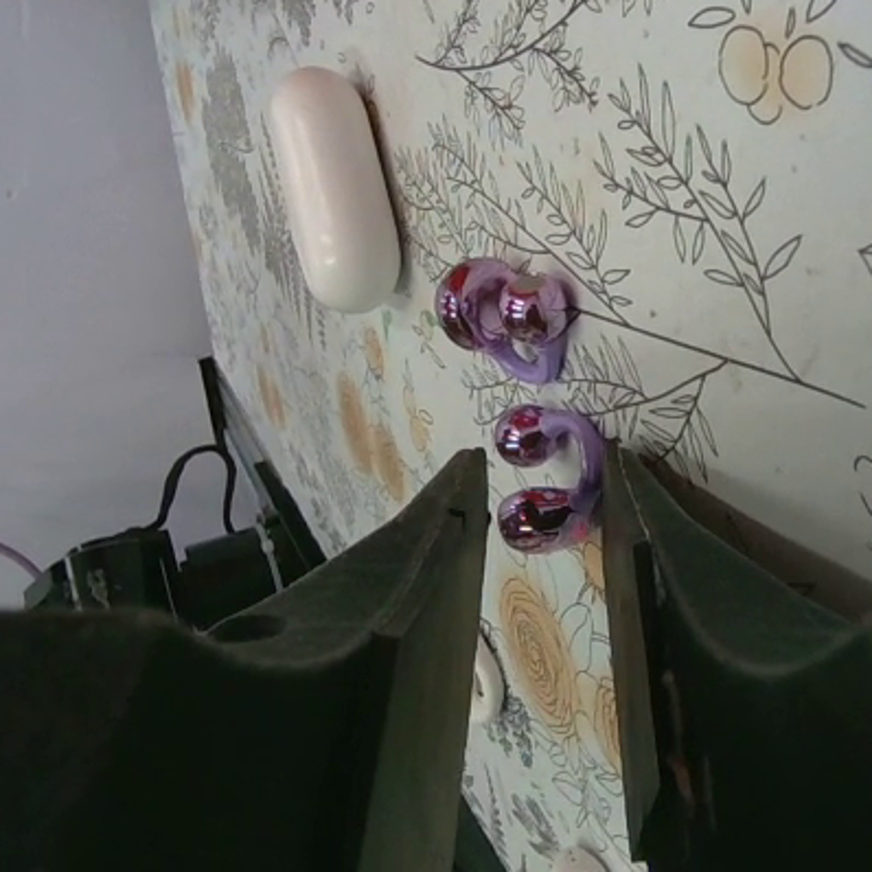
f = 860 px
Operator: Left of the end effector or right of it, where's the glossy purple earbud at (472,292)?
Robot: left
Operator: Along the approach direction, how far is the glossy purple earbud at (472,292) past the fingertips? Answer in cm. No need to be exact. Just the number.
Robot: 3
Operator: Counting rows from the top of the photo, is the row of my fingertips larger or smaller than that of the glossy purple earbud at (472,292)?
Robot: larger
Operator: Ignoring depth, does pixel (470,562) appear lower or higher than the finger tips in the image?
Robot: lower
